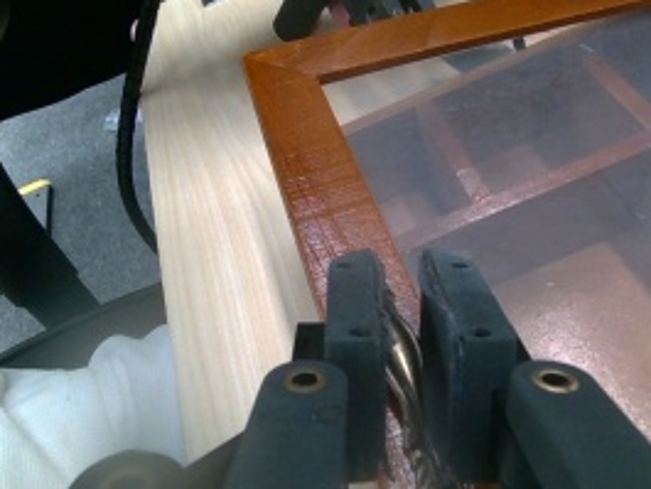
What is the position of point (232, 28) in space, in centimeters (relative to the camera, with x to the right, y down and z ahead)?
(-6.7, -15.7, 39.7)

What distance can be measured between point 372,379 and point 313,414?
0.02 meters

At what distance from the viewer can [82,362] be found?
0.45 m

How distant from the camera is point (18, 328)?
1.26 m

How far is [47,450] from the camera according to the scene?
307mm

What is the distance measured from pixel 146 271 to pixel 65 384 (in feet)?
3.10

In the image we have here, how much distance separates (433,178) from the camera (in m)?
0.19

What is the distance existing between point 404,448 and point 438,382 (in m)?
0.02

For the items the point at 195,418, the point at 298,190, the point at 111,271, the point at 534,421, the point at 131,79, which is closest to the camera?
the point at 534,421

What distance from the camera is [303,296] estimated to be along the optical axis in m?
0.25

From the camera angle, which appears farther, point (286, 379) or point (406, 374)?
point (406, 374)

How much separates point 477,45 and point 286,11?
15.8 cm

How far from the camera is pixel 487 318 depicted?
8.2cm

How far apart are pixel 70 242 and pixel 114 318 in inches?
41.25

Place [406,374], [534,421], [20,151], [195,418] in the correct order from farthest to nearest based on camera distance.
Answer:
[20,151] > [195,418] > [406,374] > [534,421]

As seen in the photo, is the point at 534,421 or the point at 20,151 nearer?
the point at 534,421

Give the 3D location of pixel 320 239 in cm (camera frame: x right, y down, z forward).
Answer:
(-0.1, -0.1, 16.5)

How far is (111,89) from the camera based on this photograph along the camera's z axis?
5.744 ft

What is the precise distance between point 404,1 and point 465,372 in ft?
0.77

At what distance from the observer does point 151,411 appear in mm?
312

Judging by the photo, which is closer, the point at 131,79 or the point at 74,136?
the point at 131,79

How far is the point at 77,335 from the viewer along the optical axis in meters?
0.47

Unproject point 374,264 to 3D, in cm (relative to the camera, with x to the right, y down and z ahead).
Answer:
(1.0, 0.4, 10.9)
